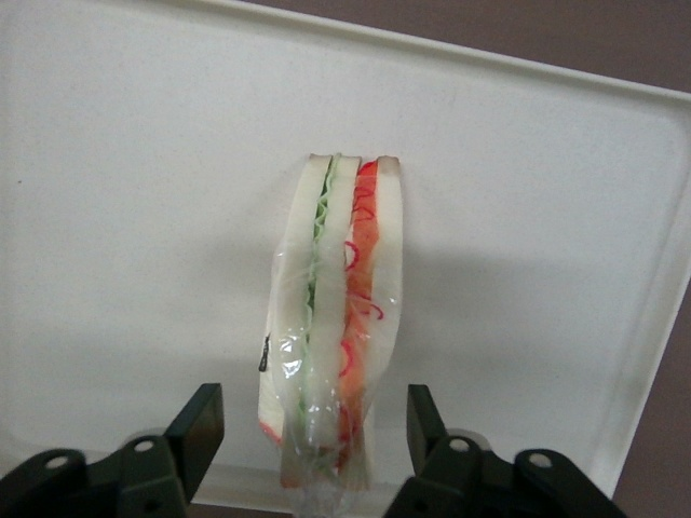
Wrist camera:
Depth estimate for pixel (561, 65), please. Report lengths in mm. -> Close to 209 millimetres.
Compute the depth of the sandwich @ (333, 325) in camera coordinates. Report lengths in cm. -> Estimated at 15.1 centimetres.
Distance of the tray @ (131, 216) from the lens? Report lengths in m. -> Maybe 0.214 metres.
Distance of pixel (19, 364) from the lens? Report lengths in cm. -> About 22.9 centimetres from the camera.
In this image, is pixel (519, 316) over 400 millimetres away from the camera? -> No.
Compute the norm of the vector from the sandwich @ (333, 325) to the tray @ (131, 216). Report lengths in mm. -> Roughly 132 millimetres.
